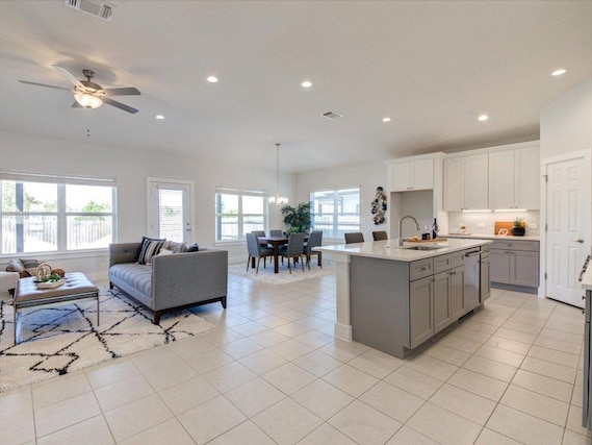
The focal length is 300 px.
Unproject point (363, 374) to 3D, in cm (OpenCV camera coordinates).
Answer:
(53, 120, 239)

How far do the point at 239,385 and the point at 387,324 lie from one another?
1.37 metres

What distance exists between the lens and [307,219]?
28.7 ft

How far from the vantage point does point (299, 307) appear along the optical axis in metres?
4.08

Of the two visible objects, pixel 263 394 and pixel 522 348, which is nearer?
pixel 263 394

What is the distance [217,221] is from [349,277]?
17.6 ft

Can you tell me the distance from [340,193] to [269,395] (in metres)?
6.88

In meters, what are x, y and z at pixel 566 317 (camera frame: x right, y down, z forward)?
(3.24, 1.14, 3.77)

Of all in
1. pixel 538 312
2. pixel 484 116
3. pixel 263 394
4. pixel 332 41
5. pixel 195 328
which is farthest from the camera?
pixel 484 116

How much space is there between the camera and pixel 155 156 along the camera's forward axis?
21.1 feet

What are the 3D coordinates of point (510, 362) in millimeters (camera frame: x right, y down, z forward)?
(1813, 1186, 2641)

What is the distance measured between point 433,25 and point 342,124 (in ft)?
8.87

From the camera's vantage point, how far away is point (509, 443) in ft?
5.61

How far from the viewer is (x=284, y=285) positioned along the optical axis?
17.7 ft

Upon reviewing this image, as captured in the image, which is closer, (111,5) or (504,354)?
(111,5)

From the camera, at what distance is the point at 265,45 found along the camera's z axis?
277cm

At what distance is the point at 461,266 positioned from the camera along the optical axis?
3.38 meters

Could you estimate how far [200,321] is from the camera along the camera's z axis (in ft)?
11.5

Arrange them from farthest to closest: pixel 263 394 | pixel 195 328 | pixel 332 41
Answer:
pixel 195 328 > pixel 332 41 > pixel 263 394

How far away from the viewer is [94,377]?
2.27m

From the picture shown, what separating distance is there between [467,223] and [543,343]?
3590 millimetres

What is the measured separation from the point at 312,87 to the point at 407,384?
10.7ft

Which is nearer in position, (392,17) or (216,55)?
(392,17)
